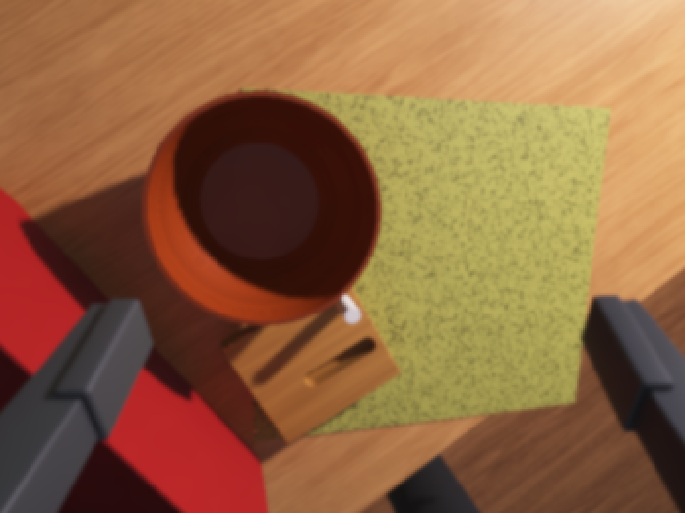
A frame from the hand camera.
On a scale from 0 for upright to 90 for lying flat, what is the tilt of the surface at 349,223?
~24°.
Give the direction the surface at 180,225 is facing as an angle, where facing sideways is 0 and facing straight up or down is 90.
~28°.
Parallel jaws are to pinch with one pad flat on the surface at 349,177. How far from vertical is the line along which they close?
~68°.
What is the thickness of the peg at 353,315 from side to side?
~1.1 cm.
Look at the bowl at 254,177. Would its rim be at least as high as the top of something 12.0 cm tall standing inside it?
No.
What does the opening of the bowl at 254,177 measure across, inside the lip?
~13.7 cm.
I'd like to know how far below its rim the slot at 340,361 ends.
~1.5 cm.
